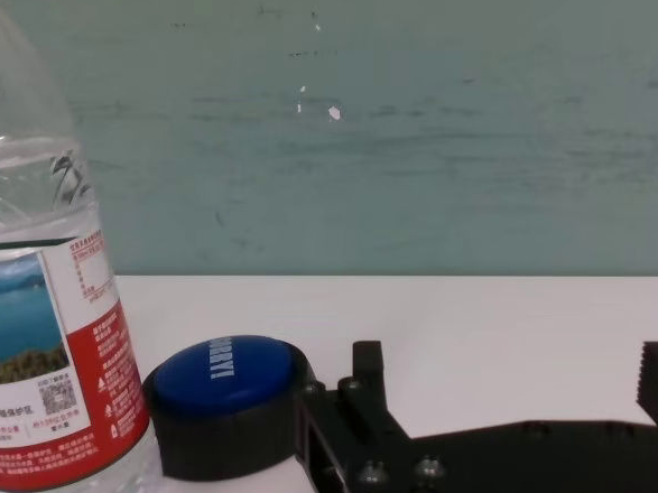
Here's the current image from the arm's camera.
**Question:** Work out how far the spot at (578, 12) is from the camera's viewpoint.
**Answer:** ~0.418 m

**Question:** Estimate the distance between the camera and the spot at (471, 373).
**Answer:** ~0.358 m

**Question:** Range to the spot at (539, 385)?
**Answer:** ~0.339 m

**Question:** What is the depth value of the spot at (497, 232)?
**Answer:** ~0.478 m

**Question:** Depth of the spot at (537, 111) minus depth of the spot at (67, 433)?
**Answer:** ~0.206 m

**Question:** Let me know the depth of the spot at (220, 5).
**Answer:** ~0.486 m

